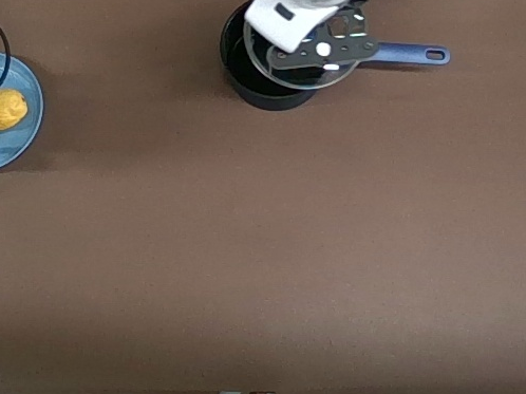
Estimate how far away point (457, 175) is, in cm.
106.7
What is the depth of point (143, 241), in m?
1.034
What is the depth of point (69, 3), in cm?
116.3
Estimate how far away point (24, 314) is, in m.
1.001
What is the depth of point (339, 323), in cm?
100.0
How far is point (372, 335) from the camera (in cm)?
99.4
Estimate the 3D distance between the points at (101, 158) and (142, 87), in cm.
13.2
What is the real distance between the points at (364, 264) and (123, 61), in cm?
50.2
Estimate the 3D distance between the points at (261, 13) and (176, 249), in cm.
46.9
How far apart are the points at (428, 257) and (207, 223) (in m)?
0.335
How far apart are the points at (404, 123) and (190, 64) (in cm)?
35.7
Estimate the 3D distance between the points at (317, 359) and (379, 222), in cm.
21.9
